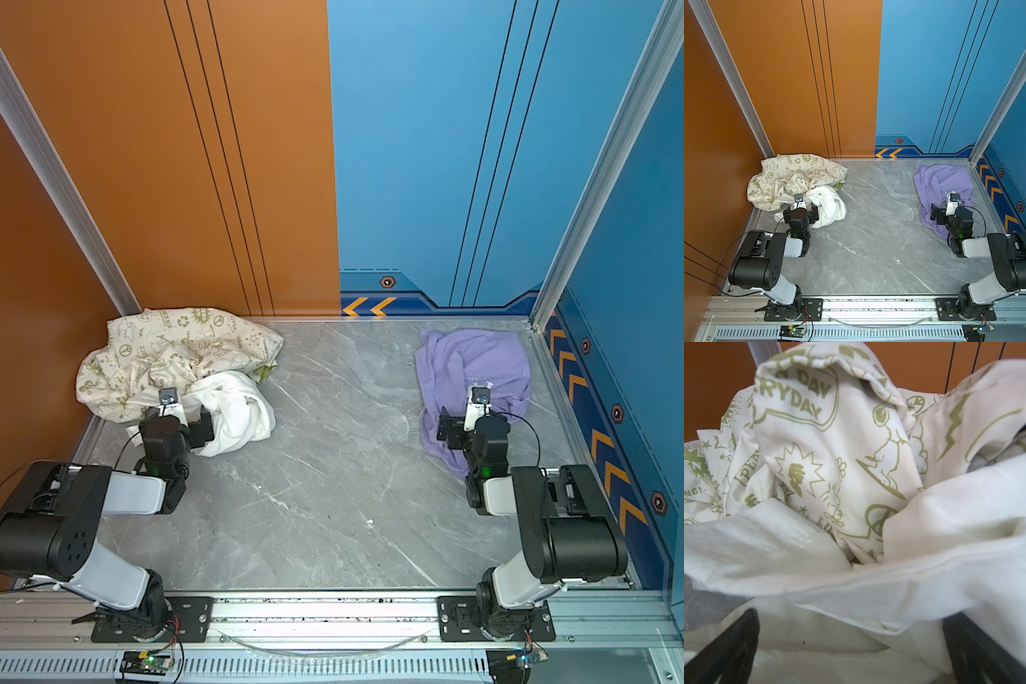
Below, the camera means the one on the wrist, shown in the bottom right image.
1. gripper to the cream cloth at <823, 445>: go left or go right?
Left
2. How far should the end effector advance along its axis to be level with the cream cloth at <823, 445> in cm?
Around 5.7 centimeters
3. The cream cloth at <823, 445>: how far above or below the gripper axis, as the wrist camera sees it in cm?
Up: 6.8 centimeters
